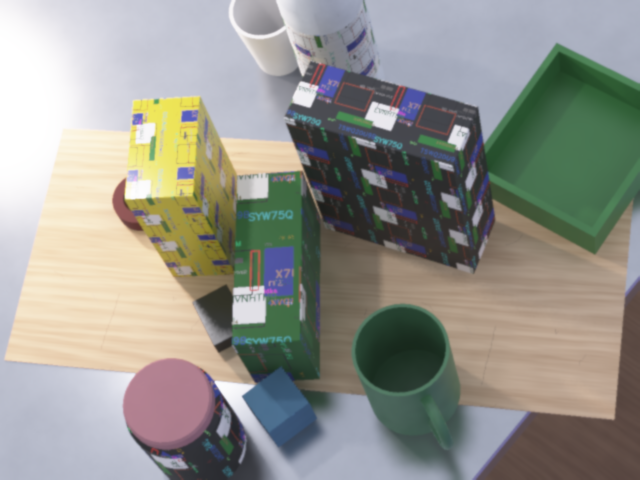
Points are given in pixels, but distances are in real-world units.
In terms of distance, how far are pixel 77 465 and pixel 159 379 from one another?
17.0 cm

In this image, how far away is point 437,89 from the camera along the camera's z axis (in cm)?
151.0

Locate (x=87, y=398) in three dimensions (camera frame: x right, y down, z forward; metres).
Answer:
(-0.213, 0.145, 1.435)

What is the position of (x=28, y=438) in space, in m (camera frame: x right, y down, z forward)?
(-0.266, 0.181, 1.428)

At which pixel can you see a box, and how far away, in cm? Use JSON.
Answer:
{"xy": [182, 186], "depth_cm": 131.9}

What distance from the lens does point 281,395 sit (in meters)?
1.36

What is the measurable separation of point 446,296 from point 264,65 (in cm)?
30.0

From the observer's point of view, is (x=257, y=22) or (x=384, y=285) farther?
(x=257, y=22)

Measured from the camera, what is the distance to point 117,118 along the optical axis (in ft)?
5.11

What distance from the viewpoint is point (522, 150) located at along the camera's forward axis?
146.3cm

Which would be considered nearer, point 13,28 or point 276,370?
point 276,370

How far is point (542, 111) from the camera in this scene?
1476 mm

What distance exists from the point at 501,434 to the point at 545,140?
0.29m

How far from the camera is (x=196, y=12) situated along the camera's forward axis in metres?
1.59

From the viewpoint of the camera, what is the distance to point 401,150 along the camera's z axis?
4.084 feet

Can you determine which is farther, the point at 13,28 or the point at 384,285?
the point at 13,28

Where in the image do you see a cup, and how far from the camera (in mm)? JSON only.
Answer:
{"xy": [260, 23], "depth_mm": 1538}

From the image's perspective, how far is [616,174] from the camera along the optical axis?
1436mm

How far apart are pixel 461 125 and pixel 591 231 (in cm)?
20.2
